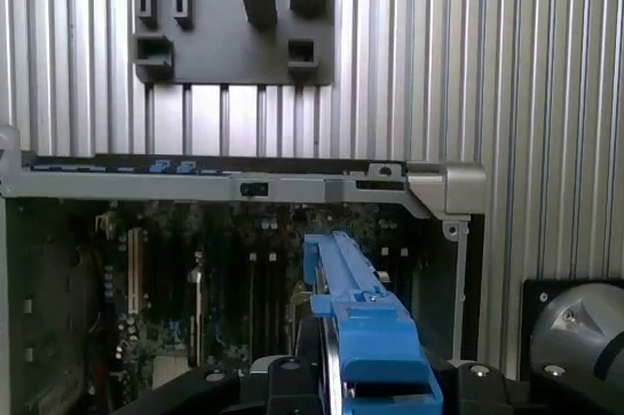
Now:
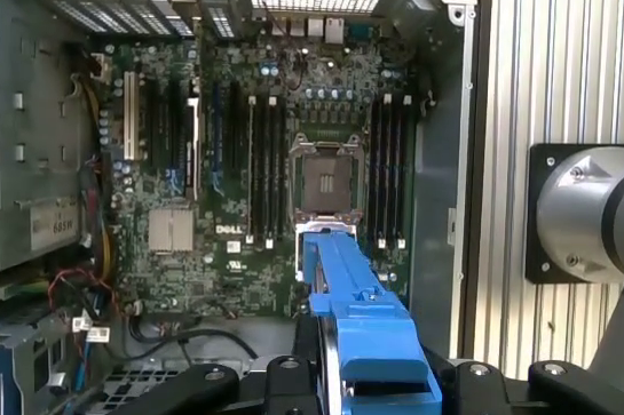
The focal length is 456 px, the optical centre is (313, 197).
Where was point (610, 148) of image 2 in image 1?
[602, 286]
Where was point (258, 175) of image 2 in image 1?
[258, 323]
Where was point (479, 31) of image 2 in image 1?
[472, 240]
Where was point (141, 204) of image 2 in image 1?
[145, 350]
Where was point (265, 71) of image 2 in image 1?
[265, 225]
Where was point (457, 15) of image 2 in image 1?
[451, 230]
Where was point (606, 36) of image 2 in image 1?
[599, 173]
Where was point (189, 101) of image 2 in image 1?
[192, 275]
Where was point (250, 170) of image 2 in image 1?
[251, 318]
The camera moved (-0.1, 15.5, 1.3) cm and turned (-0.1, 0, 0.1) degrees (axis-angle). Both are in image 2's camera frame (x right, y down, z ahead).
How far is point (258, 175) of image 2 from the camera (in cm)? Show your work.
Same point in image 1: (258, 323)
Lens distortion: small
With the camera's turn undone = (258, 323) rotated by (0.1, 0, -0.1) degrees = (258, 322)
Parallax in y = 322 − 175 = 147 px
Pixels from centre = 322 − 197 = 125 px
Depth = (focal length × move down − pixels from centre × move ahead) ÷ parallax = (456 × 15.5 − 125 × 1.3) ÷ 147 = (7068 − 162.5) ÷ 147 = 6905.5 ÷ 147 = 47.0 cm
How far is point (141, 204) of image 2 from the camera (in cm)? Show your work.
Same point in image 1: (145, 350)
Lens distortion: small
With the camera's turn undone = (145, 350) rotated by (0.1, 0, -0.1) degrees = (145, 349)
Parallax in y = 349 − 204 = 145 px
Pixels from centre = 349 − 197 = 152 px
Depth = (focal length × move down − pixels from centre × move ahead) ÷ parallax = (456 × 15.5 − 152 × 1.3) ÷ 145 = (7068 − 197.6) ÷ 145 = 6870.4 ÷ 145 = 47.4 cm
